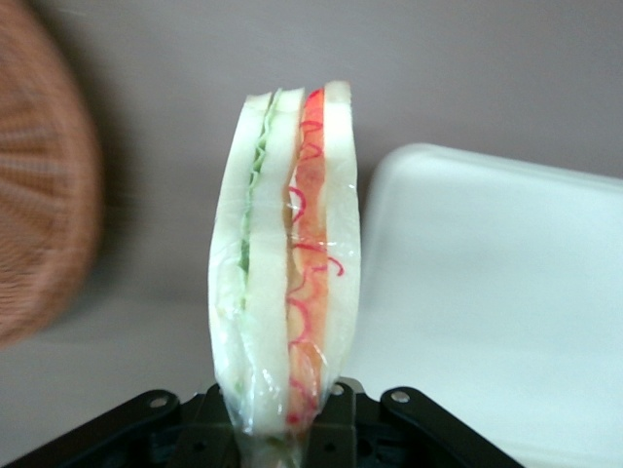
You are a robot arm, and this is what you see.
depth to the spot at (423, 407) = 4.2 inches
viewer distance to the spot at (284, 114) = 5.3 inches
proximity winner the spot at (49, 393) vs the spot at (515, 236) = the spot at (515, 236)
real distance the spot at (160, 429) to the spot at (515, 236) = 10.8 inches
farther target (the spot at (447, 454), the spot at (19, 275)) = the spot at (19, 275)
the spot at (49, 393) distance from the spot at (284, 114) = 14.4 inches
real distance the spot at (423, 407) to the spot at (19, 275) = 12.6 inches
